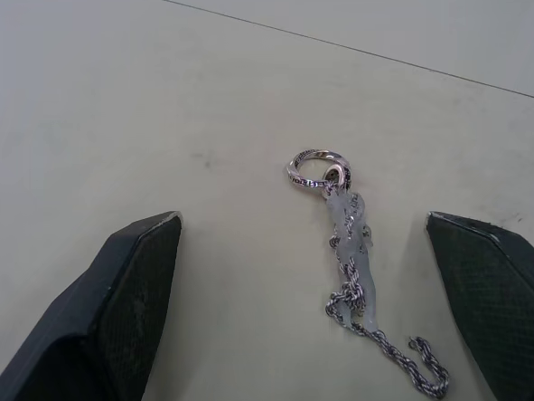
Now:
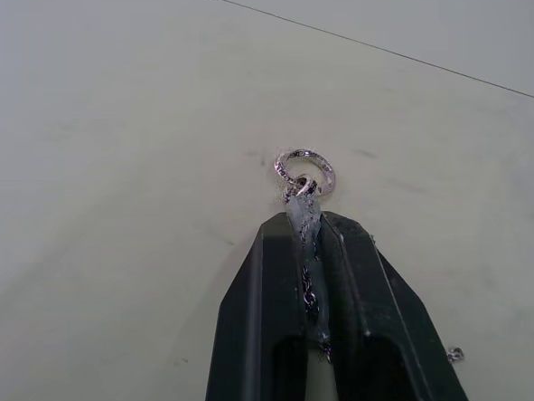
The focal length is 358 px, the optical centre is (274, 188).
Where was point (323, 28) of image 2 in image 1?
[294, 26]
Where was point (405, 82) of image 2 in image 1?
[371, 76]
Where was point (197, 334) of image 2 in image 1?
hidden
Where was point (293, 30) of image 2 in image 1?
[263, 29]
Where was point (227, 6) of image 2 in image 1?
[200, 9]
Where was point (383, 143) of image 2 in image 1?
[341, 136]
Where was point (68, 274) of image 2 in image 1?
[12, 274]
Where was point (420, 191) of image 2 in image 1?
[375, 183]
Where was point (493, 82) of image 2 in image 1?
[464, 72]
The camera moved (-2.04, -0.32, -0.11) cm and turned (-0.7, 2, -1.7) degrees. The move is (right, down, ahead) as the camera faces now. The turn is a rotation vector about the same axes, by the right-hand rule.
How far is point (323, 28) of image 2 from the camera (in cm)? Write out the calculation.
Same point in image 1: (294, 26)
Lens distortion: small
With the camera's turn undone = (294, 26) rotated by (0.7, -2, 1.7) degrees = (286, 21)
Disparity in x = 286 - 323 = -37 px
Pixels from centre = 286 - 274 = 12 px
Depth = (focal length * move right - pixels from centre * move ahead) / disparity = (358 * (-2.04) - 12 * (-0.11)) / (-37) = (-730.32 - (-1.32)) / (-37) = -729 / (-37) = 19.7 cm
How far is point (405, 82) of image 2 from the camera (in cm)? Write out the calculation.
Same point in image 1: (371, 76)
Lens distortion: small
With the camera's turn undone = (371, 76) rotated by (0.7, -2, 1.7) degrees = (361, 75)
Disparity in x = 361 - 405 = -44 px
Pixels from centre = 361 - 274 = 87 px
Depth = (focal length * move right - pixels from centre * move ahead) / disparity = (358 * (-2.04) - 87 * (-0.11)) / (-44) = (-730.32 - (-9.57)) / (-44) = -720.75 / (-44) = 16.4 cm
